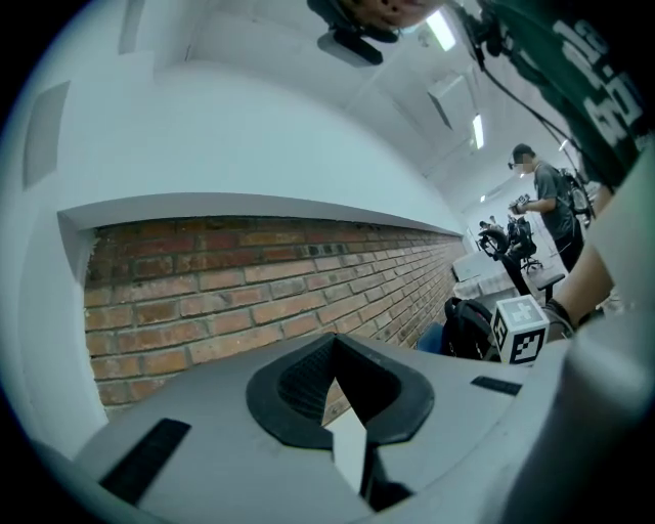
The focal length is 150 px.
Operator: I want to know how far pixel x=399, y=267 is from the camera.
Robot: 87 cm
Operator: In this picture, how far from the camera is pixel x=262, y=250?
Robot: 46 cm
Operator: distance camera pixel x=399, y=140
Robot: 196 cm
